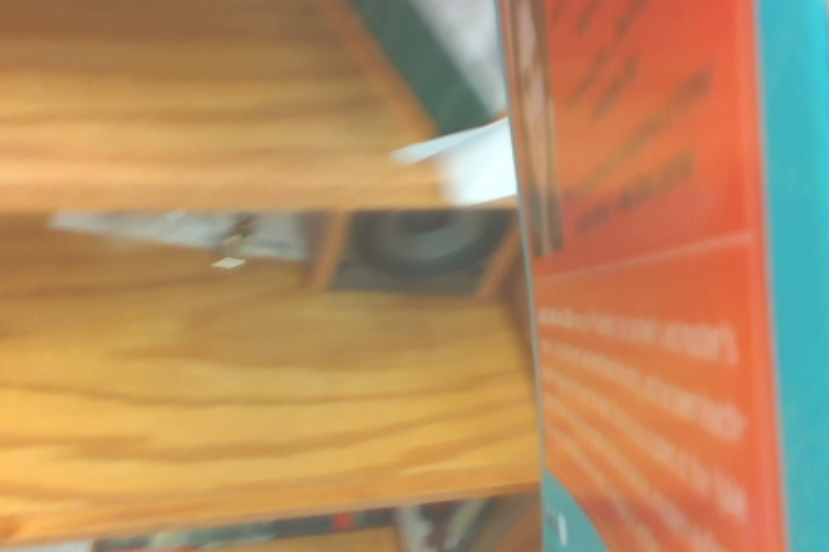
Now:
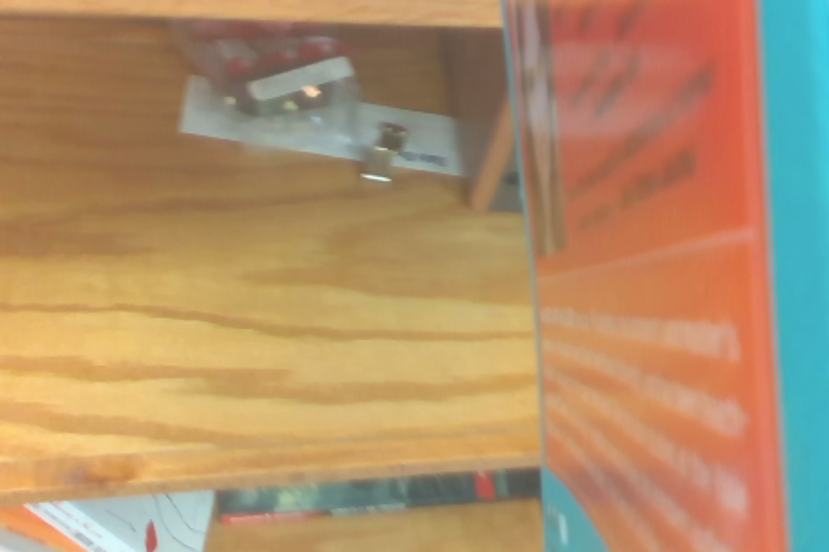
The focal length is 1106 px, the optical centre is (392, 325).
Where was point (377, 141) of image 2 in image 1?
[230, 230]
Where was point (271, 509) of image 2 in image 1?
[146, 546]
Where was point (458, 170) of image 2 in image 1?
[301, 254]
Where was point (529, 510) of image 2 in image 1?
[381, 538]
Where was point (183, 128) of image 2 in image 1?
[54, 224]
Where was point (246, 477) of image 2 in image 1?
[117, 529]
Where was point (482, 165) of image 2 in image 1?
[321, 250]
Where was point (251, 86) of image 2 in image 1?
hidden
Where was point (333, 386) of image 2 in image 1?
[191, 447]
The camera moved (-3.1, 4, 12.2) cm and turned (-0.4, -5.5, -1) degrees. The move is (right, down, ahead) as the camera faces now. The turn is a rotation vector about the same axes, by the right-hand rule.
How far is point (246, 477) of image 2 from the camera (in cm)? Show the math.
Same point in image 1: (117, 529)
Lens distortion: small
With the camera's turn undone = (117, 529) rotated by (0.4, 5.5, 1) degrees = (224, 513)
Parallax in y = 513 - 477 = 36 px
Pixels from centre = 513 - 325 = 188 px
Depth = (focal length × move down - pixels from centre × move ahead) / parallax = (1106 × 4 - 188 × 12.2) / 36 = (4424 - 2293.6) / 36 = 2130.4 / 36 = 59.2 cm
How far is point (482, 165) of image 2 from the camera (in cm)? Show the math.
Same point in image 1: (321, 250)
Lens distortion: small
With the camera's turn undone = (321, 250) rotated by (0.4, 5.5, 1) degrees = (429, 242)
Parallax in y = 242 - 165 = 77 px
Pixels from centre = 242 - 325 = -83 px
Depth = (focal length × move down - pixels from centre × move ahead) / parallax = (1106 × 4 - (-83) × 12.2) / 77 = (4424 - (-1012.6)) / 77 = 5436.6 / 77 = 70.6 cm
